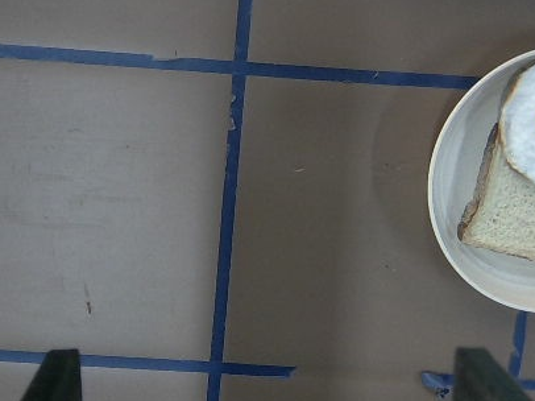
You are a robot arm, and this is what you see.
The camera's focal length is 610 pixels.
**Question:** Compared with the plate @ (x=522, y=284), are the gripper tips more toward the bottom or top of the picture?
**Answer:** bottom

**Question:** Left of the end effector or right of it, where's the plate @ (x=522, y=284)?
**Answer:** right

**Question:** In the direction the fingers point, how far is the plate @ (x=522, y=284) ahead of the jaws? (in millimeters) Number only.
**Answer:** 296

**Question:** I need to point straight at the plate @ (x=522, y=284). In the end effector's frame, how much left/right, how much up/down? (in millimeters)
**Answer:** 218 to the right; 82 down

